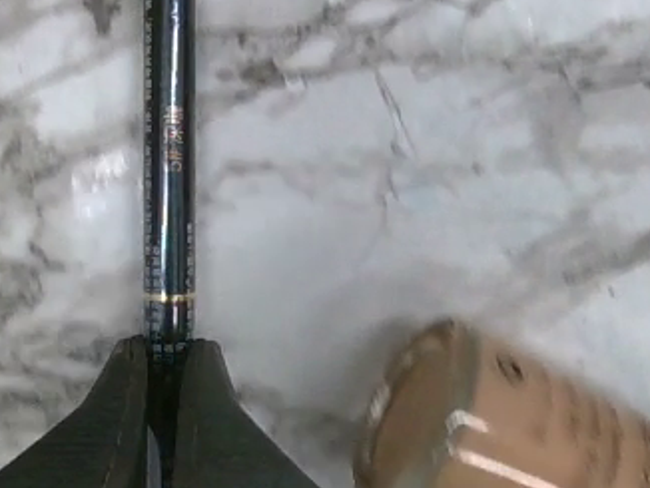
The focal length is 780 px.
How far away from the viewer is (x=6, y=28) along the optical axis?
142 millimetres

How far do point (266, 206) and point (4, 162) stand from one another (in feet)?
0.169

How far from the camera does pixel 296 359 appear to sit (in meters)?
0.155

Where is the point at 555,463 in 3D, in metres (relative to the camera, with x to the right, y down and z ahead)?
(0.035, 0.034, 0.126)

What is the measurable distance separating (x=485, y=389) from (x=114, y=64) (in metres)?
0.088

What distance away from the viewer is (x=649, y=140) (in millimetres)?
160

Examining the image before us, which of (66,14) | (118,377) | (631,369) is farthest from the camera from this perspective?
(631,369)

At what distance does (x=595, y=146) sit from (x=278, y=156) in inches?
2.39

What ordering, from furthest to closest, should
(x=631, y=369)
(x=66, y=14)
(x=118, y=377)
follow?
(x=631, y=369) > (x=66, y=14) > (x=118, y=377)

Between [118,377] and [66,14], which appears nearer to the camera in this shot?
[118,377]

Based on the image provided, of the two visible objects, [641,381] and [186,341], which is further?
[641,381]

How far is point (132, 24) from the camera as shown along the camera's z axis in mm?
145

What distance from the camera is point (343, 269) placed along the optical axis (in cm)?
15.5

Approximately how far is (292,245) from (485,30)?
54 millimetres

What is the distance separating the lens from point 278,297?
154mm

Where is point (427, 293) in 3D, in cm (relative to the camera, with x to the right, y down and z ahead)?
(2.0, 1.0, 15.7)

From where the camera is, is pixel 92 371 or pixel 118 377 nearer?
pixel 118 377

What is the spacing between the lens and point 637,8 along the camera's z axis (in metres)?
0.157

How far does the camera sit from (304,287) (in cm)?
15.4

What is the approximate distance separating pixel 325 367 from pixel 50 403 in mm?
56

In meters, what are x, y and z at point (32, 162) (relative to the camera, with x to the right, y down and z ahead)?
(-0.056, -0.016, 0.145)

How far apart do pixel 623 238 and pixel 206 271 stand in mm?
81

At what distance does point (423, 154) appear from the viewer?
15.5cm
